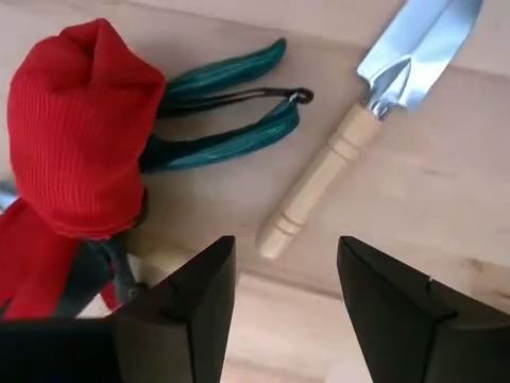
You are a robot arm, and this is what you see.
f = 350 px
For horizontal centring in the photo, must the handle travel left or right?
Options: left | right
left
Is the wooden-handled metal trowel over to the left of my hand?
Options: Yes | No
No
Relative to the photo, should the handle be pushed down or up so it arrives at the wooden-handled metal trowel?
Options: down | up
up
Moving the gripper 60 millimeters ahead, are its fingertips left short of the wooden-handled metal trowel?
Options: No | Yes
Yes
